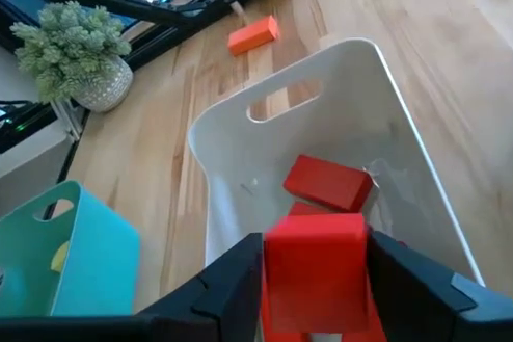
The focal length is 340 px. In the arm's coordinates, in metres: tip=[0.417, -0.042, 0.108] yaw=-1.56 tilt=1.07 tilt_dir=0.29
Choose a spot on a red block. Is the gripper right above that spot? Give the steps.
Red block: pixel (315, 272)
Going straight down, the gripper lands at: (316, 246)
Error right in the image ≈ 0.001 m
Error up in the image ≈ -0.012 m
Image right, in the arm's axes = (cos(yaw), sin(yaw)) = (cos(-1.56), sin(-1.56)) = (0.011, -1.000)
Image up, in the arm's axes = (-sin(yaw), cos(yaw)) = (1.000, 0.011)
Move = error right × image right + error up × image up = 0.001 × (0.011, -1.000) + (-0.012) × (1.000, 0.011) = (-0.012, -0.001) m
New position = tip + move = (0.417, -0.042) + (-0.012, -0.001) = (0.405, -0.043) m
Length of the move = √((-0.012)² + (-0.001)²) = 0.012 m
Lined up (within 0.02 m)? 0.012 < 0.02, so yes
